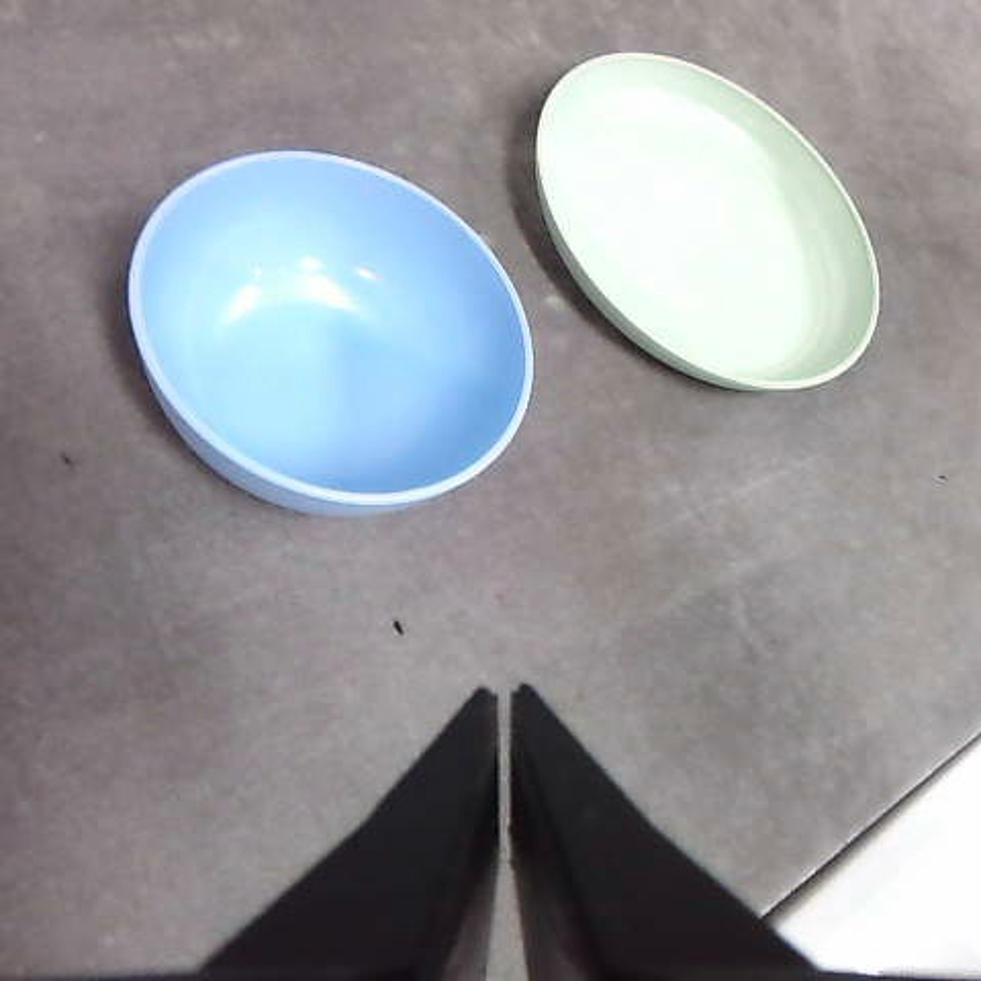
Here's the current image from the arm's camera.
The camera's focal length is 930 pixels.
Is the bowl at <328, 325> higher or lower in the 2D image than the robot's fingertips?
higher
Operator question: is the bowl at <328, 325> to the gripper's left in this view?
yes
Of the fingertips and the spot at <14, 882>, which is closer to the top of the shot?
the fingertips
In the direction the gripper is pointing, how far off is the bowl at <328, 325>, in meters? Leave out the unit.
0.255
